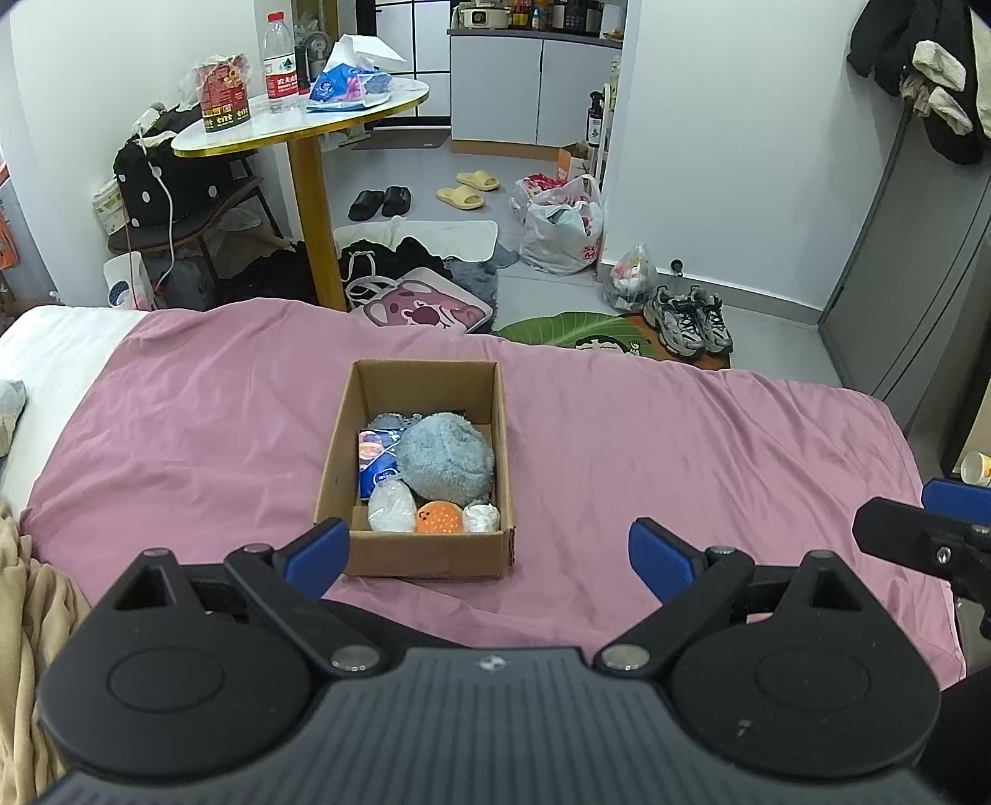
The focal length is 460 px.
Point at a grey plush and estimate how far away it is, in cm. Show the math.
Pixel: (445, 459)
Opposite edges: (436, 499), (454, 414)
Apparent size = √((454 − 436)² + (499 − 414)²) = 87 px
True size ≈ 8.0 cm
Distance from the camera = focal length × true size / apparent size = 460 × 8.0 / 87 = 42.3 cm
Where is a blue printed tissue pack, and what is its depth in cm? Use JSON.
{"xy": [345, 88], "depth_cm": 62.1}
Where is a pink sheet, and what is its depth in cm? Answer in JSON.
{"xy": [194, 448], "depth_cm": 47.9}
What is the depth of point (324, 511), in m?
0.343
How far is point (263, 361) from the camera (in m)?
0.574
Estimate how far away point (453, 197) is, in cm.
183.0
